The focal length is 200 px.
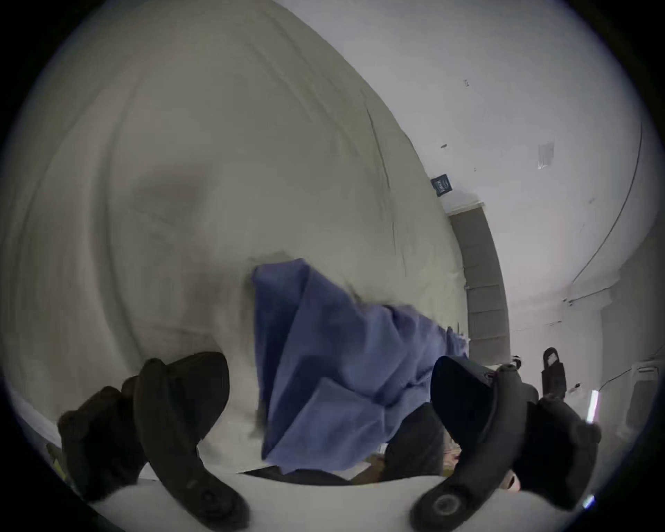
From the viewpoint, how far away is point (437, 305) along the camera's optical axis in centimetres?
49.2

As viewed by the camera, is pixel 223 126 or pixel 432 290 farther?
pixel 432 290

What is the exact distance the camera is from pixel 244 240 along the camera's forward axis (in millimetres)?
114

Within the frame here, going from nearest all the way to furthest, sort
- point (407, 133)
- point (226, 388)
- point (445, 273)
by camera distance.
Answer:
point (226, 388), point (445, 273), point (407, 133)

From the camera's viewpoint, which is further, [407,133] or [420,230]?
[407,133]

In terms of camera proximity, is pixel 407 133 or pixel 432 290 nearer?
pixel 432 290

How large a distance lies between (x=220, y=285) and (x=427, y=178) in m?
1.176

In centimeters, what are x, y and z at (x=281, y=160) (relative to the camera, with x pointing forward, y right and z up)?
(14.8, -4.4, 9.1)

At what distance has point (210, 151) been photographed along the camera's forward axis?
0.100 meters

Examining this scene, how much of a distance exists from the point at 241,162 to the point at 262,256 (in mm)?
71

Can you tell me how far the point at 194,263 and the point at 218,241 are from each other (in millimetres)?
19

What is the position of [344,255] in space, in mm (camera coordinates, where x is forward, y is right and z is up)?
(190, 11, 11)

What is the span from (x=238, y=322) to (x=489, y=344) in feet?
4.177

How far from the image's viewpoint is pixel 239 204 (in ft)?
0.377

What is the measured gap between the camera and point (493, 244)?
1.025m

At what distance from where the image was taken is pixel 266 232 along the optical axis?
12.8cm

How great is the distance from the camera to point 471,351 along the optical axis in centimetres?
89.2

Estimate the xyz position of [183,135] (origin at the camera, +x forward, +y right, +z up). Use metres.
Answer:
(0.084, -0.098, 0.086)

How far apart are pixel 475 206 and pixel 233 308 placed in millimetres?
1670

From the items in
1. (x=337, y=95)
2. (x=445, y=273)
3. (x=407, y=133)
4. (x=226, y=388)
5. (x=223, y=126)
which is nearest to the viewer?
(x=226, y=388)

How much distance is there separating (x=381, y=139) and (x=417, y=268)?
1.019 ft

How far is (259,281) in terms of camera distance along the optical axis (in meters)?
0.113

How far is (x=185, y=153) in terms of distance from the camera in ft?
0.285
